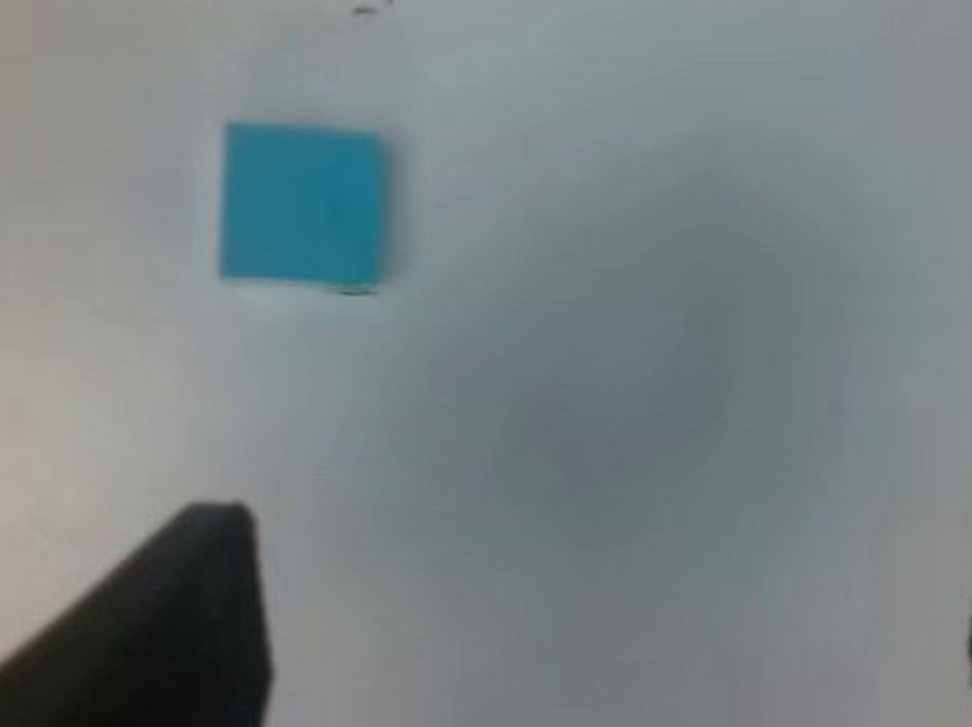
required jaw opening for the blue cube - 0.04 metres
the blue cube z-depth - 0.33 metres
